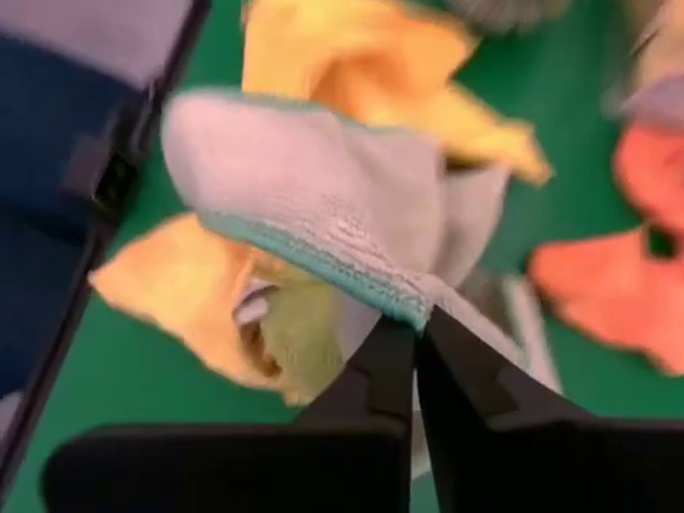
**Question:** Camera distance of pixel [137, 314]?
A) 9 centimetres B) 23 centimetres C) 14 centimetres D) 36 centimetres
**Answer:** D

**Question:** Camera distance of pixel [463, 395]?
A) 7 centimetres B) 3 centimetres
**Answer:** A

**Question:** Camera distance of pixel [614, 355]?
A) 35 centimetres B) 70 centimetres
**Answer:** A

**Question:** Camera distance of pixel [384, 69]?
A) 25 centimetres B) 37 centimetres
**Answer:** B

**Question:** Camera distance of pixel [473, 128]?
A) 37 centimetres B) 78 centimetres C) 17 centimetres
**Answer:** A

